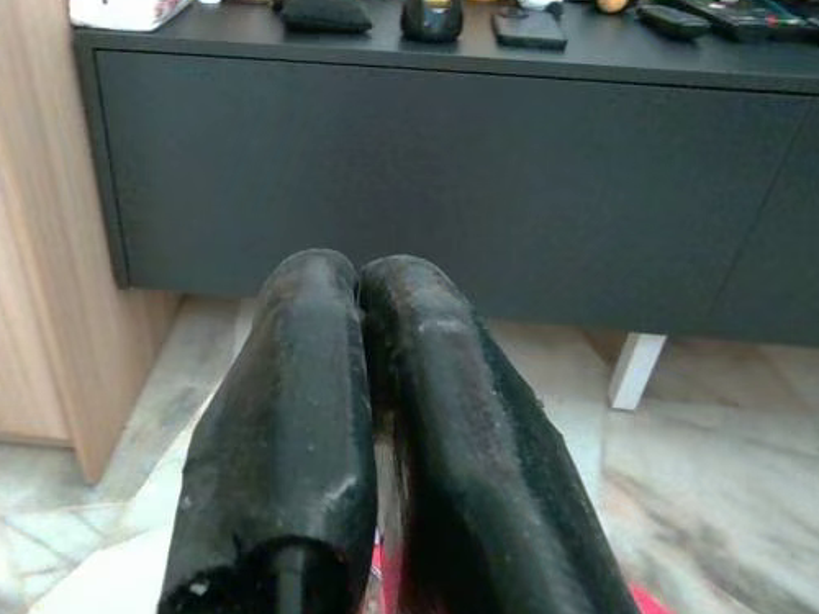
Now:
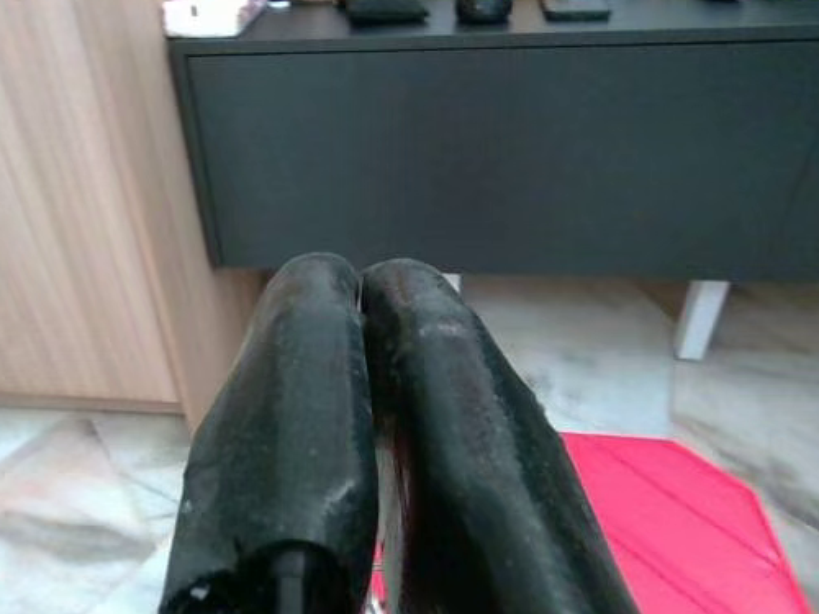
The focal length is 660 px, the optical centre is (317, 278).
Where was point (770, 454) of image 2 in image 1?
[700, 517]
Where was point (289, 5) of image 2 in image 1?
[219, 2]
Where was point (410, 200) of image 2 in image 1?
[341, 229]
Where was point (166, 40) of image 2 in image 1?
[70, 29]
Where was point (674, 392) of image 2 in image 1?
[606, 444]
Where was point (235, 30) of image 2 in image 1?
[152, 24]
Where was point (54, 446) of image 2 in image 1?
out of view
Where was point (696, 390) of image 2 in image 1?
[629, 443]
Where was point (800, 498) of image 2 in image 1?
[728, 568]
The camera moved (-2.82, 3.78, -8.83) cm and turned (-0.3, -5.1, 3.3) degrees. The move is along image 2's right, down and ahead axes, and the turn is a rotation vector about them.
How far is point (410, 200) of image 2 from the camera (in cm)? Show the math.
In image 1: (341, 229)
Lens distortion: small
Corrected for the turn = (341, 229) rotated by (0.3, 5.1, -3.3) degrees = (397, 222)
Disparity in y = 222 − 200 = 22 px
Pixels from centre = 222 − 278 = -56 px
Depth = (focal length × move down − pixels from centre × move ahead) ÷ disparity = (660 × 3.78 − (-56) × (-8.83)) ÷ 22 = (2494.8 − 494.48) ÷ 22 = 2000.32 ÷ 22 = 90.9 cm
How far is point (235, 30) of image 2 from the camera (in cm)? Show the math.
In image 1: (152, 24)
Lens distortion: small
Corrected for the turn = (152, 24) rotated by (0.3, 5.1, -3.3) degrees = (199, 33)
Disparity in x = 199 − 235 = -36 px
Pixels from centre = 199 − 317 = -118 px
Depth = (focal length × move right − pixels from centre × move ahead) ÷ disparity = (660 × (-2.82) − (-118) × (-8.83)) ÷ (-36) = (-1861.2 − 1041.94) ÷ (-36) = -2903.14 ÷ (-36) = 80.6 cm
